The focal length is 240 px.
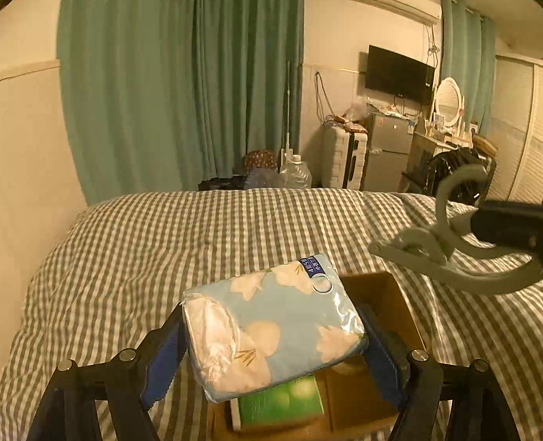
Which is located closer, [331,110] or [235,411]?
[235,411]

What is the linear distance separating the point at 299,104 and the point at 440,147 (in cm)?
133.9

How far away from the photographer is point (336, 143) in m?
1.769

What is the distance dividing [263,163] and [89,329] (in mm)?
1971

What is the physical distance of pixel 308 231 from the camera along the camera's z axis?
52.5 cm

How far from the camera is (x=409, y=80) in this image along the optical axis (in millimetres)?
1771

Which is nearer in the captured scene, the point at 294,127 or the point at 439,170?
the point at 439,170

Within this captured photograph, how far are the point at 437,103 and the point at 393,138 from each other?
0.842 meters

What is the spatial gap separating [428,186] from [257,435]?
1631mm

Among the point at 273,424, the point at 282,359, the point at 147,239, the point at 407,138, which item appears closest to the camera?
the point at 282,359

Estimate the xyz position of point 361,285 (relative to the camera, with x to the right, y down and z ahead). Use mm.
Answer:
(123, 87, 301)

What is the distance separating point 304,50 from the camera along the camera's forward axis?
1725 millimetres

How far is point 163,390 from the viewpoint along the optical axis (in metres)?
0.065

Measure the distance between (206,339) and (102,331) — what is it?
0.348 m

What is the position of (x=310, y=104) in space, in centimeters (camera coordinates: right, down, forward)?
(35.1, -107.2, 200.4)

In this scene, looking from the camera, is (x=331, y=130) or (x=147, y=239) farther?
(x=331, y=130)

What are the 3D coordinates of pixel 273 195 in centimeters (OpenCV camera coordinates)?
(0.4, -7.0, 66.3)

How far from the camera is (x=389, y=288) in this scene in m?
0.288

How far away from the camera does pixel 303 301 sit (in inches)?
3.93

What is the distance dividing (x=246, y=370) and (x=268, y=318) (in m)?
0.024

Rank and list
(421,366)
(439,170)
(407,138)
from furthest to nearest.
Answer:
(407,138), (439,170), (421,366)

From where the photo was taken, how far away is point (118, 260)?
1.375ft

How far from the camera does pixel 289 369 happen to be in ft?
0.272
